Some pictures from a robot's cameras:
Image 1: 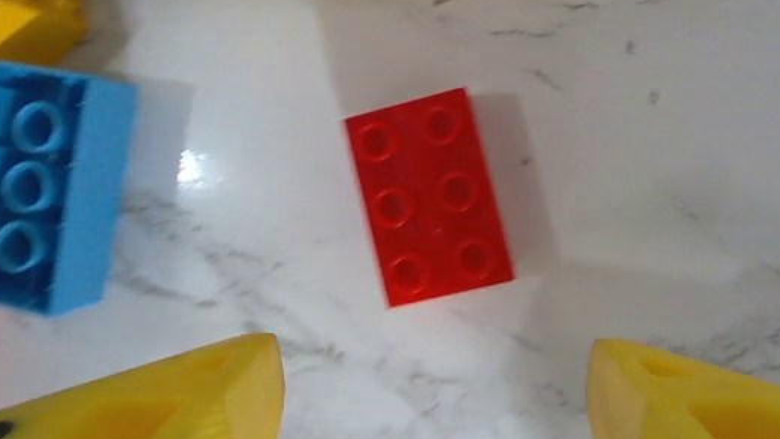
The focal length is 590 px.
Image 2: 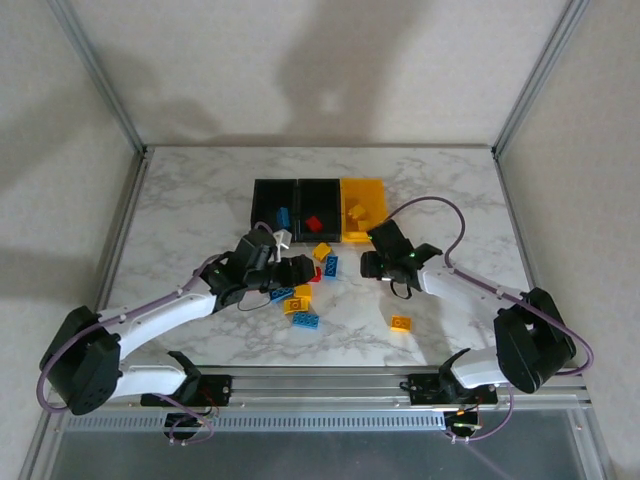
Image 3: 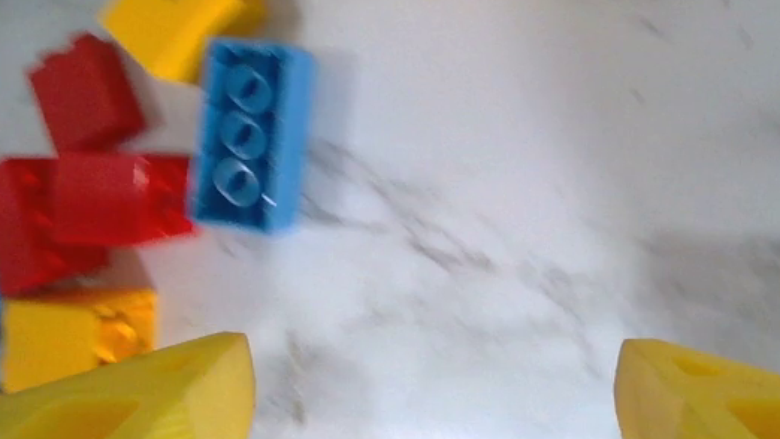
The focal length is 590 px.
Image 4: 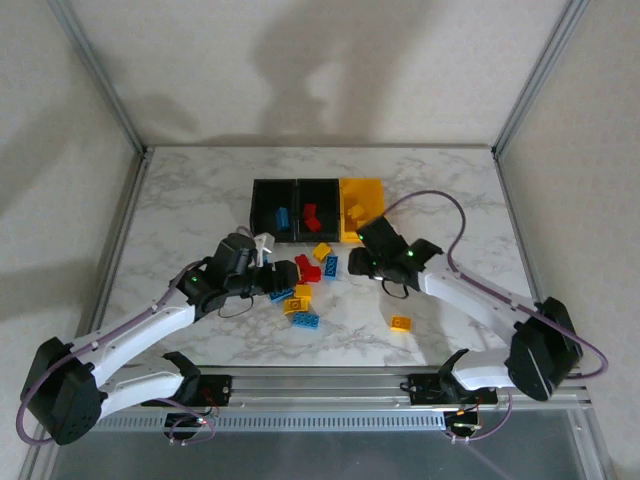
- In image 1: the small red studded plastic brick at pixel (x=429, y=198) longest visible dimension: 4.6 cm.
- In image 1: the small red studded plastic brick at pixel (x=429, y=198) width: 3.0 cm.
